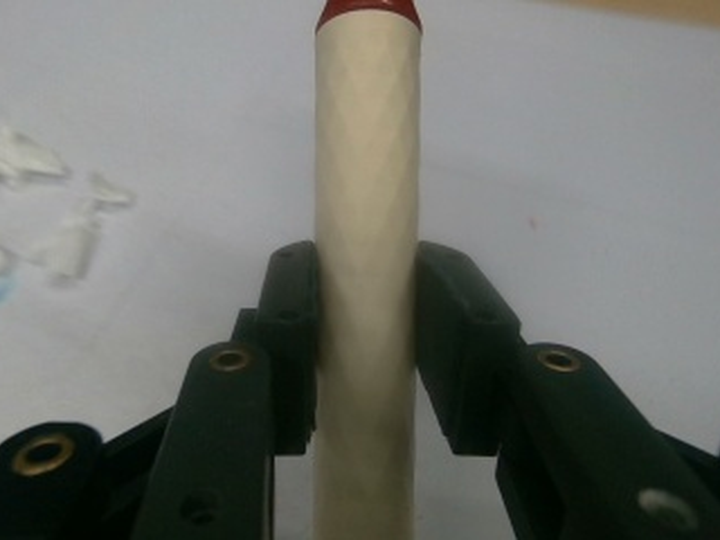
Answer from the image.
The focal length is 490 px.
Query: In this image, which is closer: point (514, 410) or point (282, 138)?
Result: Point (514, 410) is the nearer one.
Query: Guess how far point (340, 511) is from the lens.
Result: It's about 9.5 cm away.
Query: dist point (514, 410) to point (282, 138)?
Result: 17.7 cm
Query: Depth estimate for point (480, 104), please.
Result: 24.0 cm, roughly.
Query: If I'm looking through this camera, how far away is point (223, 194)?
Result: Maybe 20.3 cm.
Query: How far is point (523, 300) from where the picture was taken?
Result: About 18.3 cm.
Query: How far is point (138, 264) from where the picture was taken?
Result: Roughly 18.2 cm from the viewpoint.
